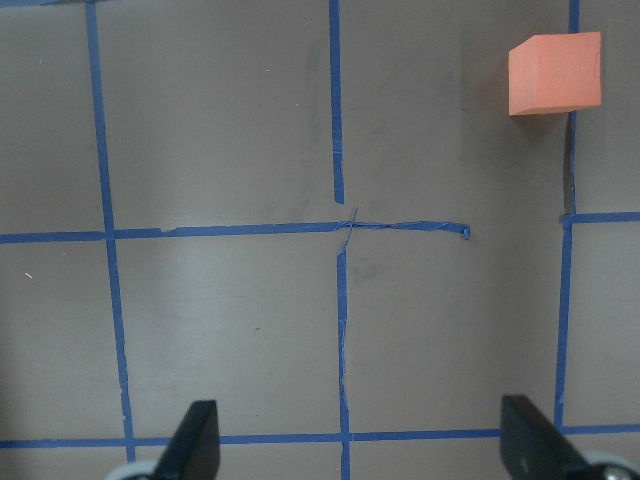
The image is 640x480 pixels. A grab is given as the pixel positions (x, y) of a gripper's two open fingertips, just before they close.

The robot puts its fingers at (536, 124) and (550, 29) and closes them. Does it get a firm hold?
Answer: Yes

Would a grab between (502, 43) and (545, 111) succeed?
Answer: No

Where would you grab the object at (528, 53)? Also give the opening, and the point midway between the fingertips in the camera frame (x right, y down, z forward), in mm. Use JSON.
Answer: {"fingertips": [[539, 31], [571, 122]], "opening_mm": 89, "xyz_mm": [218, -153, 431]}

